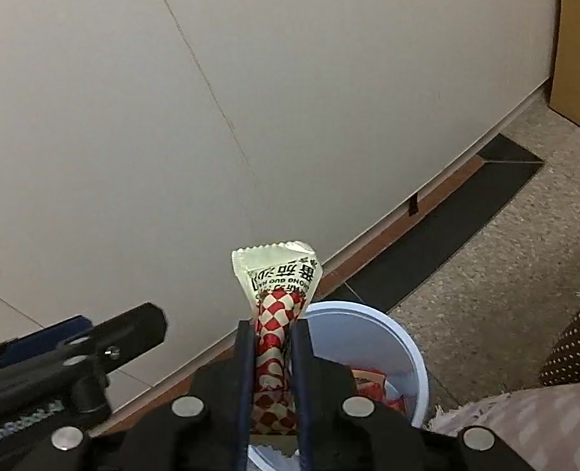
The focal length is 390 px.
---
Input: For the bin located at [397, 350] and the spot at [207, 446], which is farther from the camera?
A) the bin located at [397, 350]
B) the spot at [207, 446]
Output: A
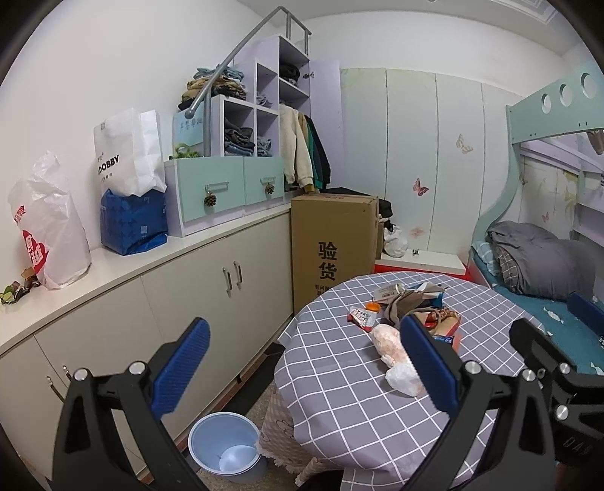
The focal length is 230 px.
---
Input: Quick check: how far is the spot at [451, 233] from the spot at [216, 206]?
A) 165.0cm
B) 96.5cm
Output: A
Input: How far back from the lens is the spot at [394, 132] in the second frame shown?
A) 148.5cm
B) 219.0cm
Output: A
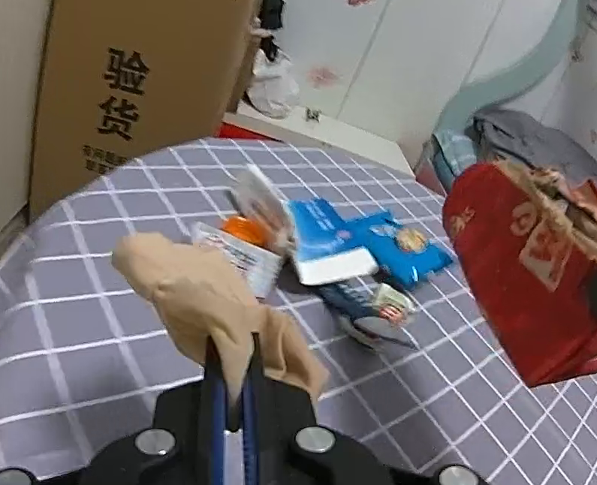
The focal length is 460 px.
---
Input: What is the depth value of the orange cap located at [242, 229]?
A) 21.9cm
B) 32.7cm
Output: B
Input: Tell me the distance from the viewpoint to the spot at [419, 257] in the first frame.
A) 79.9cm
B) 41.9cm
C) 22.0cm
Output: A
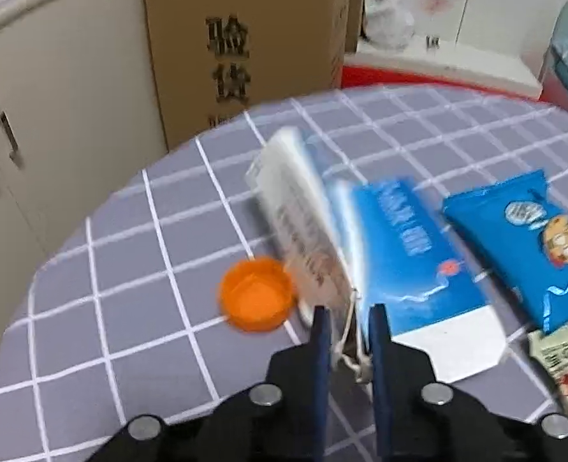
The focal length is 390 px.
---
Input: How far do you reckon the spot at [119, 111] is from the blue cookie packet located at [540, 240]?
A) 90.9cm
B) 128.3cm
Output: A
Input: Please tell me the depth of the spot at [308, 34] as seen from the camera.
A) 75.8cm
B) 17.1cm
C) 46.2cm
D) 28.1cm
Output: A
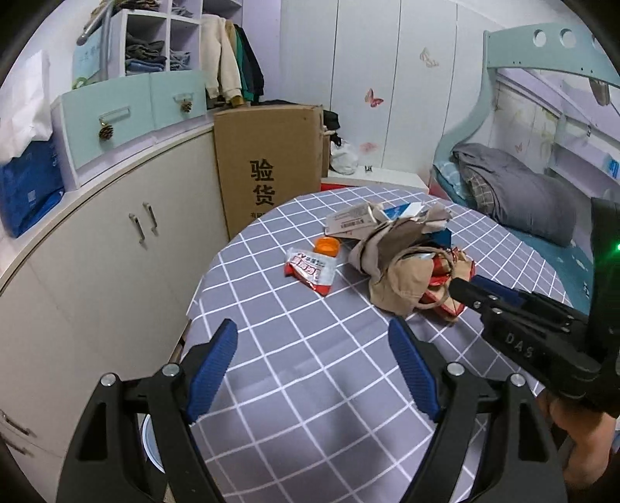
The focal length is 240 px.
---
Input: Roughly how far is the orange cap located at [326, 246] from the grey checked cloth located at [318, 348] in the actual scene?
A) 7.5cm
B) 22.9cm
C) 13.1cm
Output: C
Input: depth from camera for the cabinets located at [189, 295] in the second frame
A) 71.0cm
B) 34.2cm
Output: A
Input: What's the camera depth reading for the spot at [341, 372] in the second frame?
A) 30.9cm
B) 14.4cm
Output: A
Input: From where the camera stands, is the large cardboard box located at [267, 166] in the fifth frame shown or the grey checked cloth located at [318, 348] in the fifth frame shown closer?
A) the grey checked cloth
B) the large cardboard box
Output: A
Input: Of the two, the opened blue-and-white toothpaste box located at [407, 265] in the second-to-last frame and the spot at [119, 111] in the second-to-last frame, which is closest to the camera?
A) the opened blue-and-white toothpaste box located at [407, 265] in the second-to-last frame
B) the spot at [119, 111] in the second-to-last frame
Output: A
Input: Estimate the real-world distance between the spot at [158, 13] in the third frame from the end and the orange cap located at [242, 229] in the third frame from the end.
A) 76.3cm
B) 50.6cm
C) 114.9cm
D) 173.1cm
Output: A
